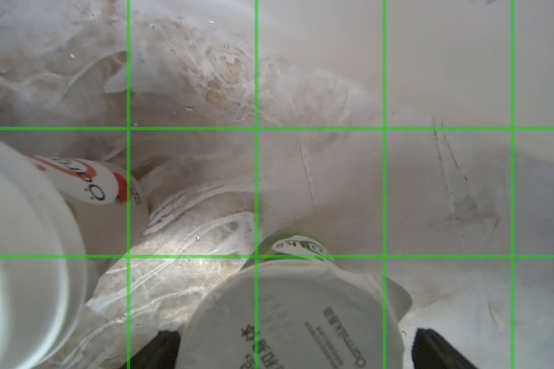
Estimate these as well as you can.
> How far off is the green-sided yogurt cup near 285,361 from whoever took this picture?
82 millimeters
